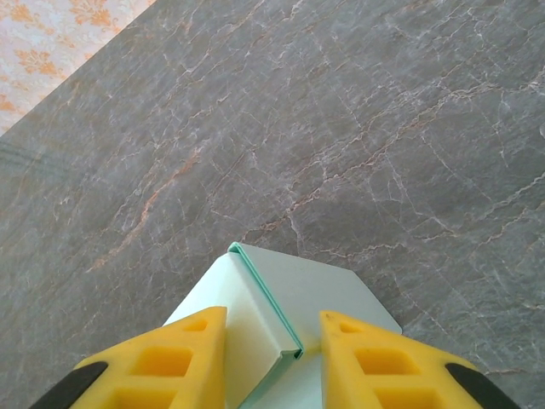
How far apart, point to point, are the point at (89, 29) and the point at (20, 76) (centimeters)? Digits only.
16.3
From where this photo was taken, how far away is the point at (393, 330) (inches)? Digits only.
6.1
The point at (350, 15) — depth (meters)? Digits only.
0.233
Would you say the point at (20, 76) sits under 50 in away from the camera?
Yes
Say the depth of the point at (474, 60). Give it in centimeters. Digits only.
17.9
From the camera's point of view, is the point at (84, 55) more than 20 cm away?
Yes
